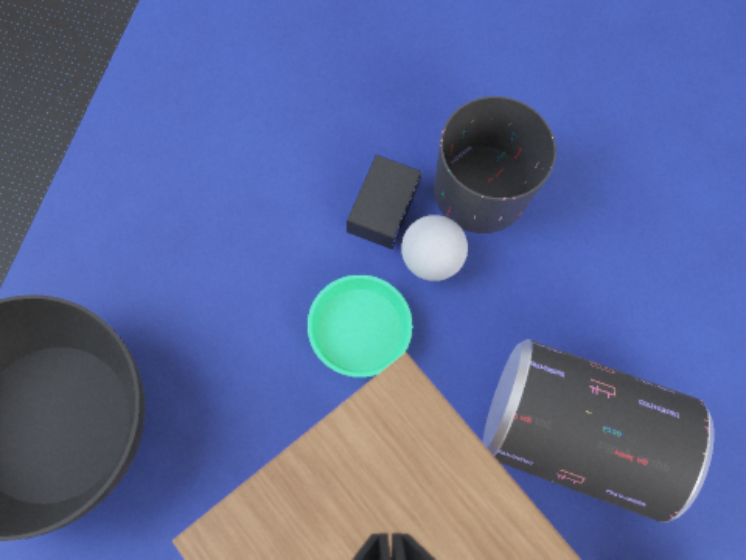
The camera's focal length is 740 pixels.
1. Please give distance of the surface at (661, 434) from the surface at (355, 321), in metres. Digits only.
0.195
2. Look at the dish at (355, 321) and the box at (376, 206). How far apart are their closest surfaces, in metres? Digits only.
0.027
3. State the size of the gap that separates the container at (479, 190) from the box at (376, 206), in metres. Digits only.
0.009
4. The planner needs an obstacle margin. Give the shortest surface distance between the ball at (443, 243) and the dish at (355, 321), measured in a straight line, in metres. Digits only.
0.015
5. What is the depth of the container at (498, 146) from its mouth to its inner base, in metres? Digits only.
0.058
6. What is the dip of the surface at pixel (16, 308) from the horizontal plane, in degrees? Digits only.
83
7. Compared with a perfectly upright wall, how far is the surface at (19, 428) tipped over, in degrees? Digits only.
90
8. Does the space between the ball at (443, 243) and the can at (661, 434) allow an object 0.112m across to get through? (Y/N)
N.
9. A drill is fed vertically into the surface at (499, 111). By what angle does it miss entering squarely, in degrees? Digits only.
88
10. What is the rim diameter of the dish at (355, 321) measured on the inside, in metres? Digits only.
0.062
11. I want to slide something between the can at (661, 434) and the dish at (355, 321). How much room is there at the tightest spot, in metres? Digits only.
0.061
